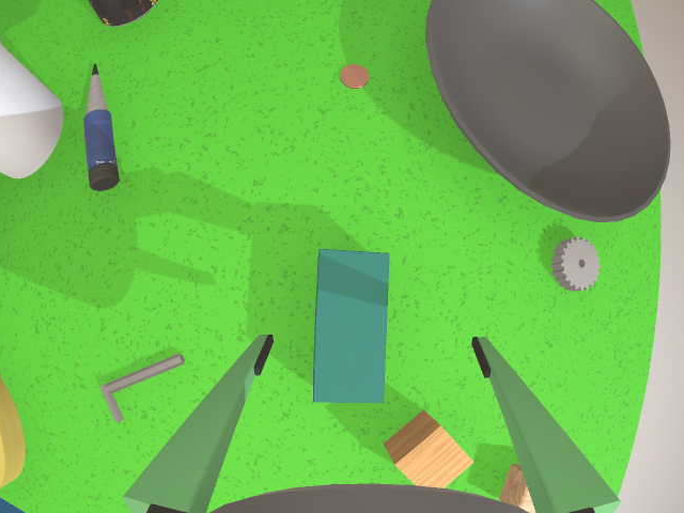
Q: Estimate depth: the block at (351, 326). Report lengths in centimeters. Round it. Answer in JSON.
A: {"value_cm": 17}
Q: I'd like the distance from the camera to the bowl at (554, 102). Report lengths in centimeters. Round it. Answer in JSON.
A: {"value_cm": 23}
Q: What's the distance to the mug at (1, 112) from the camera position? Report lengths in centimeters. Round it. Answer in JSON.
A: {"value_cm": 14}
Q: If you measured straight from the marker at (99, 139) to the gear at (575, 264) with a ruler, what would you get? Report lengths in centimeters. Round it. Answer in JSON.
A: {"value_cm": 30}
